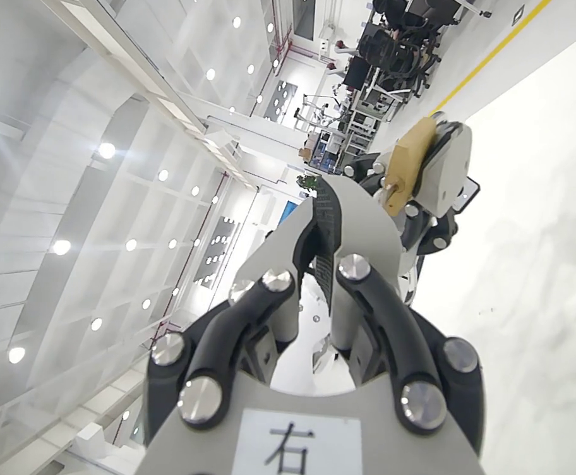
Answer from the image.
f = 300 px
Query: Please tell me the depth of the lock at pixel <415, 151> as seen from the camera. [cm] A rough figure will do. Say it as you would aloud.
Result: eighteen centimetres
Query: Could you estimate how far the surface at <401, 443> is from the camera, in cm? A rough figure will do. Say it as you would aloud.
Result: seven centimetres
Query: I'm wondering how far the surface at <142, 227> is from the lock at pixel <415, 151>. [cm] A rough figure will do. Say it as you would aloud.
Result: six hundred twenty-nine centimetres
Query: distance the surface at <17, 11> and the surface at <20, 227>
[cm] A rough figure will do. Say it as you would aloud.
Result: two hundred thirty-six centimetres
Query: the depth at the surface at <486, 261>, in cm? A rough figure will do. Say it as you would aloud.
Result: forty centimetres
